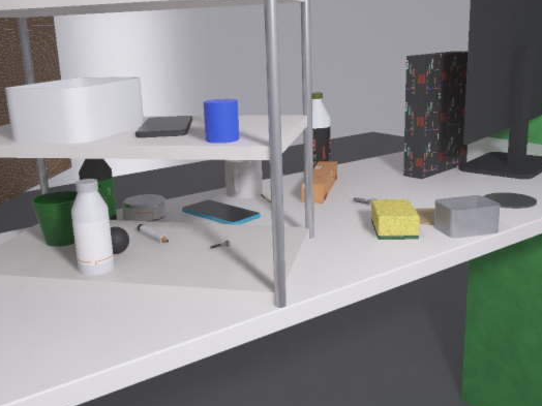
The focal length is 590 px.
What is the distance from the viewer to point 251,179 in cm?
125.1

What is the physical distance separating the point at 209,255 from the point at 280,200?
220mm

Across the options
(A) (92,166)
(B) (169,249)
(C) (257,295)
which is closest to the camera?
(C) (257,295)

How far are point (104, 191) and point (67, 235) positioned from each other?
16.1 cm

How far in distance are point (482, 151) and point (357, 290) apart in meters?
0.951

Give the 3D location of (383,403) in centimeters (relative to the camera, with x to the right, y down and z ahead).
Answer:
(39.3, 70.4, 211.4)

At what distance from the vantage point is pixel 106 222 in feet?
2.734

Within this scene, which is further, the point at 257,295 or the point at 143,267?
the point at 143,267

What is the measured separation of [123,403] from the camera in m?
2.149

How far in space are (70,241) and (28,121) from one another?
24.4cm

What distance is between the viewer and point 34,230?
1039mm

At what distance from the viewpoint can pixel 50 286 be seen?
837 millimetres

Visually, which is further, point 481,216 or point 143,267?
point 481,216

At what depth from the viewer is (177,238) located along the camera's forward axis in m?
0.978

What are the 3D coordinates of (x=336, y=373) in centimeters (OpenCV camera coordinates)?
(25.1, 65.4, 230.0)

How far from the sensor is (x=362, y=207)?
117.0 centimetres

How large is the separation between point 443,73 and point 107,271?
2.909 ft

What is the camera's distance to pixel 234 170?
47.94 inches

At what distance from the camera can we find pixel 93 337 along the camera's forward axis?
70.2 centimetres

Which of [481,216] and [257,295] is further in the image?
[481,216]

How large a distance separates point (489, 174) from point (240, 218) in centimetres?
62.8

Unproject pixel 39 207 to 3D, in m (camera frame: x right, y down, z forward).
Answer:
(-0.367, 0.007, 0.930)

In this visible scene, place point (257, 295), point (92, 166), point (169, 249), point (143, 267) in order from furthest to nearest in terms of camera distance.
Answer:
point (92, 166), point (169, 249), point (143, 267), point (257, 295)
